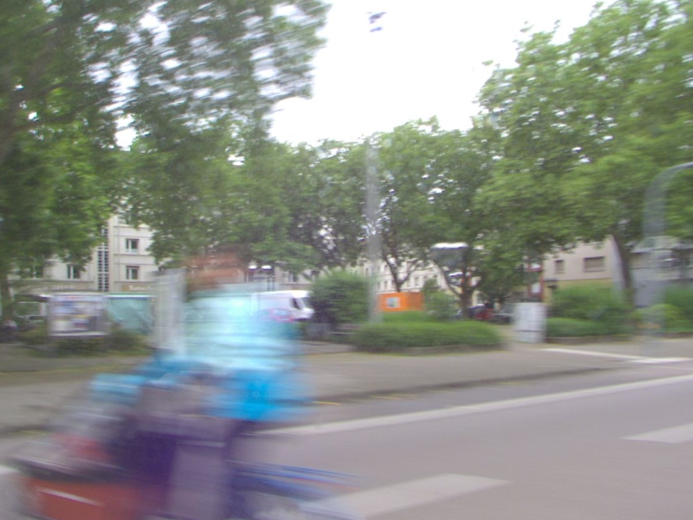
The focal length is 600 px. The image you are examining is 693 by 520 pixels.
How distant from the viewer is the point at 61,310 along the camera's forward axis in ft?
47.3

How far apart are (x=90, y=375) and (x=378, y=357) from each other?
903 cm

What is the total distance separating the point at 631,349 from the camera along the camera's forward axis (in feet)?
76.0

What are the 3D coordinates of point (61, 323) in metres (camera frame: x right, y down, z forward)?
(-7.21, 1.52, 14.42)

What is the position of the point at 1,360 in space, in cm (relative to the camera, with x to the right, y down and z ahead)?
(-1059, 291, 1720)

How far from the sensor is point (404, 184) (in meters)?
55.5

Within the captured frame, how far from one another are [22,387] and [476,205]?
41.8 m

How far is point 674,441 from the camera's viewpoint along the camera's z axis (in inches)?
306

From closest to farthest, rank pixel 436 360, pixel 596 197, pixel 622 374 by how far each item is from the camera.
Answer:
pixel 622 374 → pixel 436 360 → pixel 596 197

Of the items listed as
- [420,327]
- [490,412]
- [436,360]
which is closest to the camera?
[490,412]

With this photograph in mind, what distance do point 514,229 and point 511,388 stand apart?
41056 millimetres

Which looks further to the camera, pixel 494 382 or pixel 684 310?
pixel 684 310

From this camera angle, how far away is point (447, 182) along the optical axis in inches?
2490

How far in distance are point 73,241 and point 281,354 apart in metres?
23.5

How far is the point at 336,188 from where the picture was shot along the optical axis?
5315 cm

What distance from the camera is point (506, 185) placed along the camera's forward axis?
4544 cm

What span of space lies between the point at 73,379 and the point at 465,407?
8359 millimetres

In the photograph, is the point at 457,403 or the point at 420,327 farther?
the point at 420,327

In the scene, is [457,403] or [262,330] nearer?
[262,330]

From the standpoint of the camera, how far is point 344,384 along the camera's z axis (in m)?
12.7

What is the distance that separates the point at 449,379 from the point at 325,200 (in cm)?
3837

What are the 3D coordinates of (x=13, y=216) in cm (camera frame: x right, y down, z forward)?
(-1264, -165, 2171)

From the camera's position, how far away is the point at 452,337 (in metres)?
20.2
